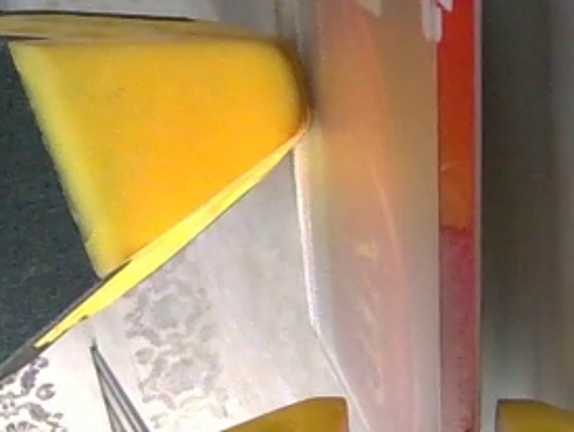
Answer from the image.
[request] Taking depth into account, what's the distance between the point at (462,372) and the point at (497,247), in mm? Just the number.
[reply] 16
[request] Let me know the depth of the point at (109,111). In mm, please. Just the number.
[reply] 114
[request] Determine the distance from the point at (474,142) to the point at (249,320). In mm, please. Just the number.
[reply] 160
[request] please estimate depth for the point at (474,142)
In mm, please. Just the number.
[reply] 80
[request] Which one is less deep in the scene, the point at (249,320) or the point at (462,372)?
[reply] point at (462,372)
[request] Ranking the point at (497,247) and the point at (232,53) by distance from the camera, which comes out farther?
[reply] point at (232,53)
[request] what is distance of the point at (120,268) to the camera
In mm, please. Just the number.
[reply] 118
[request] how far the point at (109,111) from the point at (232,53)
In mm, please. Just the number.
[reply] 21
